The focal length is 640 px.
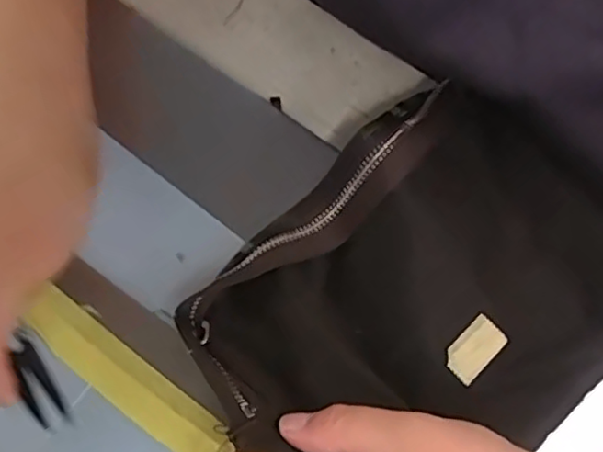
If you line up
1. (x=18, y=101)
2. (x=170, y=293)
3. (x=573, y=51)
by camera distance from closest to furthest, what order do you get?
(x=573, y=51)
(x=18, y=101)
(x=170, y=293)

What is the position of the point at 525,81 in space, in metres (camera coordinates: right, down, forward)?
(0.090, -0.058, 0.259)

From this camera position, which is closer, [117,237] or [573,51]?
[573,51]

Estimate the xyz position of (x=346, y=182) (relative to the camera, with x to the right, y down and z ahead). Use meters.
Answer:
(0.022, -0.021, 0.313)

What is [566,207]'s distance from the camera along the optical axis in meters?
0.307

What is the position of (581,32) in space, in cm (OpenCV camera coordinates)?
(10.3, -7.1, 23.9)

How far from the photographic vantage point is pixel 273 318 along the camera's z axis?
0.985 ft

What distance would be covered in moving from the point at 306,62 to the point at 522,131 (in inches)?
5.00

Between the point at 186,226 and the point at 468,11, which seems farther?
the point at 186,226

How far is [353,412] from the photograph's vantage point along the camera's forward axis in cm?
24.7

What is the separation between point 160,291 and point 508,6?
0.201 m

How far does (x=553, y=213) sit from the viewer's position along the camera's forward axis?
308 mm

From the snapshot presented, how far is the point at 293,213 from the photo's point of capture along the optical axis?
320 millimetres

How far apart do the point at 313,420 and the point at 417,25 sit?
170 mm

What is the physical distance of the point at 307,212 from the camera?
319mm

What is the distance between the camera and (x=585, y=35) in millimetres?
238

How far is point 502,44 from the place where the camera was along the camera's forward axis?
0.258m

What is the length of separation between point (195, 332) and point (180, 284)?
0.036 metres

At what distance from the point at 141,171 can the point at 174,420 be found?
4.80 inches

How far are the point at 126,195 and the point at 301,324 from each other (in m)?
0.108

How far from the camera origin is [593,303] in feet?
0.989

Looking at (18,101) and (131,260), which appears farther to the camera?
(131,260)

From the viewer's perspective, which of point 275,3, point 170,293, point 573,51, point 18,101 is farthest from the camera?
point 275,3
